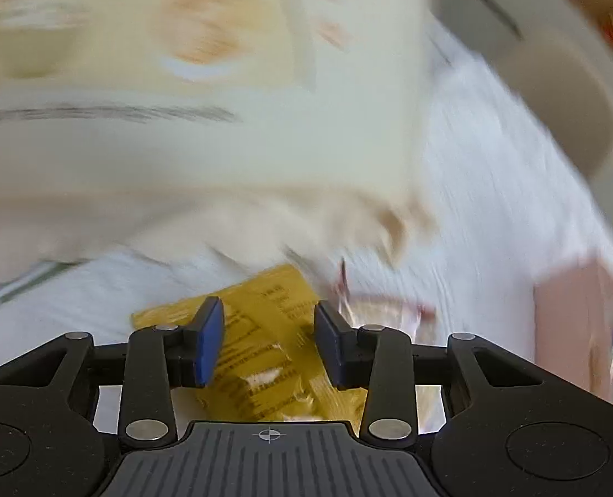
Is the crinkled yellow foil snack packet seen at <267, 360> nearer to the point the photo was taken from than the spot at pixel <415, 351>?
no
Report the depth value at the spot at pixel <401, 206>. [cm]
25.0 centimeters
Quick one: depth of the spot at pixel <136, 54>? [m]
0.130 meters
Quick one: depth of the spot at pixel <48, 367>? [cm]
7.4 centimeters
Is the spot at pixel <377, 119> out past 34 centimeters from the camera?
no
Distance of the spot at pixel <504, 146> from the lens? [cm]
40.5 centimeters
